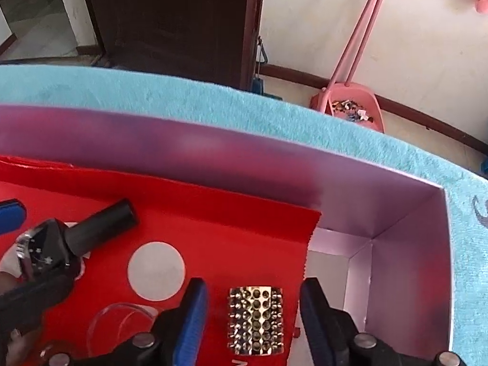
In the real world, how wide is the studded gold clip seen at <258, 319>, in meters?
0.023 meters
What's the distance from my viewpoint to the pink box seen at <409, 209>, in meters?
0.122 meters
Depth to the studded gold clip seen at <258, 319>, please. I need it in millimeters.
118 millimeters
